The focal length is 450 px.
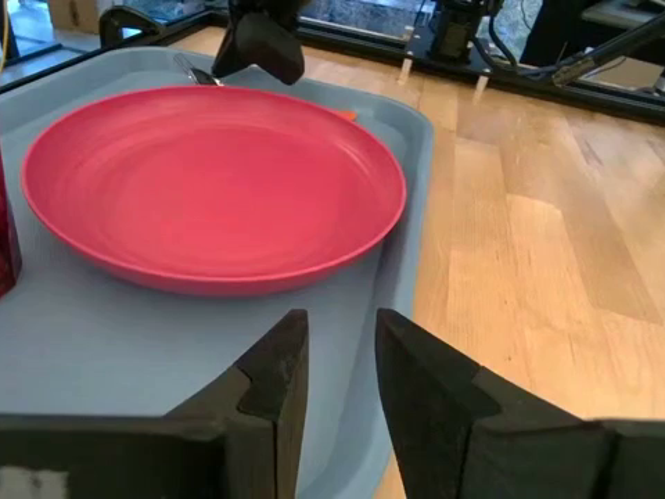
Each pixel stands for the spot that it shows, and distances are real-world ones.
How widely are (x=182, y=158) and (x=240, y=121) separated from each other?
7.2 cm

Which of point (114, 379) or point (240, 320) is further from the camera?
point (240, 320)

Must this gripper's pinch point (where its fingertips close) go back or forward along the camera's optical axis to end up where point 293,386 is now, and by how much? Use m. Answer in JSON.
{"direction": "back", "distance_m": 0.039}

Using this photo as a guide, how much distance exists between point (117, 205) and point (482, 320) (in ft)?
0.803

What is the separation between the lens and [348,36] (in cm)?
67.7

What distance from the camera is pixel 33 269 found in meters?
0.242

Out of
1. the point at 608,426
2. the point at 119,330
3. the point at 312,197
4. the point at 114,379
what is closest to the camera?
the point at 608,426

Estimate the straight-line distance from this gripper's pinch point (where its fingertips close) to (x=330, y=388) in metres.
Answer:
0.120

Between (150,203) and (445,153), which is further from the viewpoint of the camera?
(445,153)

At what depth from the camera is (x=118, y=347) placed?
0.215 metres

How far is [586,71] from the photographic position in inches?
24.47

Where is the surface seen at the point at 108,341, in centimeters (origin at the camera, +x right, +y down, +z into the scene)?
(-11.2, 4.6, 21.6)

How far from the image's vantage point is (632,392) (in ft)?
0.847

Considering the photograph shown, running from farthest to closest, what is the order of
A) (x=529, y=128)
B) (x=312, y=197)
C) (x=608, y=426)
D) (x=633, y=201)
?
(x=529, y=128) > (x=633, y=201) > (x=312, y=197) > (x=608, y=426)

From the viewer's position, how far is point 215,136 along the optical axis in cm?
37.6

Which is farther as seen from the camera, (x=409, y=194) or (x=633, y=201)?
(x=633, y=201)

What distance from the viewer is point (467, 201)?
393 millimetres

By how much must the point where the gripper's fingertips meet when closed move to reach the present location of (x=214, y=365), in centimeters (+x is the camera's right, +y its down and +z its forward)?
(-6.0, 3.7, 10.8)

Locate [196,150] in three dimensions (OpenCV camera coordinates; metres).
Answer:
(-0.111, -0.080, 0.356)

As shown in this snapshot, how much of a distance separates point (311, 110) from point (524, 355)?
0.258 m

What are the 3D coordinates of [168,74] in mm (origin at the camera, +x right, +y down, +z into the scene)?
(-184, -196, 489)

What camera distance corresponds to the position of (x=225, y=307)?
249mm

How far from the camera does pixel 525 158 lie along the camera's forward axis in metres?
0.482

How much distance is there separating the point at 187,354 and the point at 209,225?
3.94 inches

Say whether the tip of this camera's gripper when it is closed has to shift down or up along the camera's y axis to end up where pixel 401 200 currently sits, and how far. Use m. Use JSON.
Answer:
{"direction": "up", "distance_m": 0.052}

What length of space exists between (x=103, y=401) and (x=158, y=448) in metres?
0.188

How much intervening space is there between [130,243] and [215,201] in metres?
0.071
